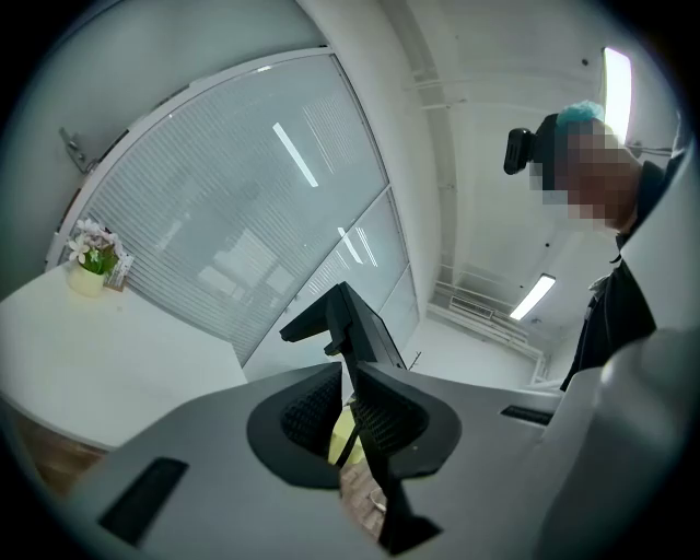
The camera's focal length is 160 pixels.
Q1. Between the spot at pixel (224, 193) and the spot at pixel (476, 310), how far is it (meters)? A rough figure will do.
A1. 4.0 meters

Q2. What's the distance to the spot at pixel (224, 193) from the camera position (meters)? A rough figure will do.
A2. 0.5 meters

Q3. I'd like the distance from the camera to the spot at pixel (493, 357). I need it in meters. A rough figure will do.
A3. 2.6 meters

Q4. How far is the spot at pixel (479, 281) from where the picture was taken (meters)? A rough figure will do.
A4. 2.7 meters

Q5. Find the depth of the spot at pixel (446, 268). I need it in meters. A rough figure will do.
A5. 3.0 meters

